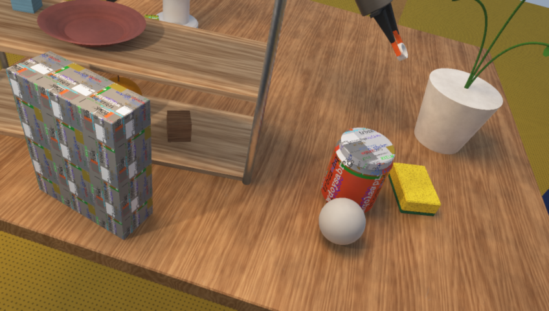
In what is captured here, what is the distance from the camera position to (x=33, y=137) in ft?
1.67

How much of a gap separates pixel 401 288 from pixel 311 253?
0.13 m

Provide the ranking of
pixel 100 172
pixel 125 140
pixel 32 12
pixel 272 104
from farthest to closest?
pixel 272 104 > pixel 32 12 > pixel 100 172 > pixel 125 140

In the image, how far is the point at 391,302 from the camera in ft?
1.79

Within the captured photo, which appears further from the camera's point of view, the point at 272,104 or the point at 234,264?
the point at 272,104

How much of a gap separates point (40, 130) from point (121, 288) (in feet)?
2.86

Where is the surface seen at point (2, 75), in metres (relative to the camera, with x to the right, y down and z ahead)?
(-0.490, -0.144, 0.743)

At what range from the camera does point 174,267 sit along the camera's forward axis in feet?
1.74

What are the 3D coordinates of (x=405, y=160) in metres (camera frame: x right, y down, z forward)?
(0.248, 0.009, 0.783)

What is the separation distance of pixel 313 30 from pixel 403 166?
57.5 centimetres

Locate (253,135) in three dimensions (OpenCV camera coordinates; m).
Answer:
(-0.030, -0.028, 0.594)

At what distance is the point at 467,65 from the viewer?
115.7 centimetres

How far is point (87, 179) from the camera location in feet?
1.65

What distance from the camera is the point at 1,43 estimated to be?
547mm

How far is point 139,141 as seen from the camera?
476 millimetres

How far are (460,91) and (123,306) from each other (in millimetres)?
1050

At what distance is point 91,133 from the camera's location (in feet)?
1.46

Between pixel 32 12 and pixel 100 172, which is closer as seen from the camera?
pixel 100 172

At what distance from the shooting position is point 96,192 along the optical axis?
508 mm

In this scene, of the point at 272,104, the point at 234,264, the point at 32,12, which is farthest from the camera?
the point at 272,104

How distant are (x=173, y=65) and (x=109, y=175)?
190mm

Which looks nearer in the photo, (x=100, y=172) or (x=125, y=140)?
(x=125, y=140)

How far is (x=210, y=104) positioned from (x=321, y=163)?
0.811 feet
